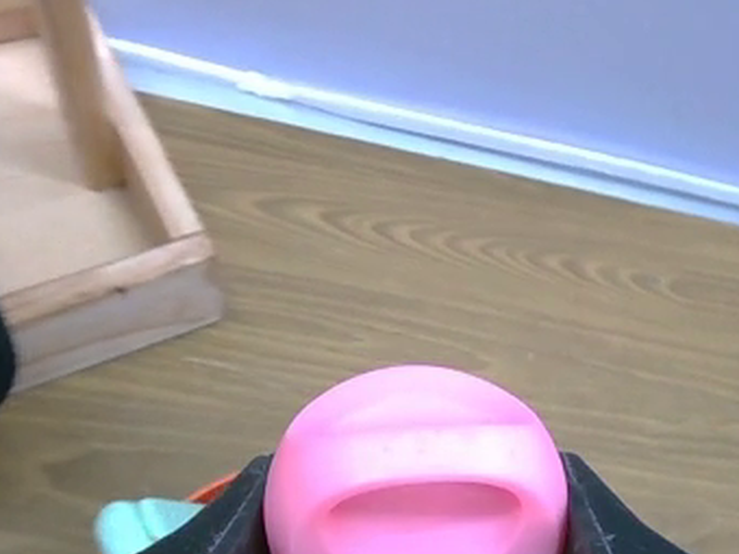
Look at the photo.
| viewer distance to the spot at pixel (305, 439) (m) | 0.12 |
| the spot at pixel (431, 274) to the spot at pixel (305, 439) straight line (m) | 0.35 |
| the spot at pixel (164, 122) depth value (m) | 0.51 |
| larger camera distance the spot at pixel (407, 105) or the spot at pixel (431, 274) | spot at pixel (407, 105) |
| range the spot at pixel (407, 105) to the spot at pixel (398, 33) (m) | 0.05 |
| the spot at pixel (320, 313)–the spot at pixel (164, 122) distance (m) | 0.16 |
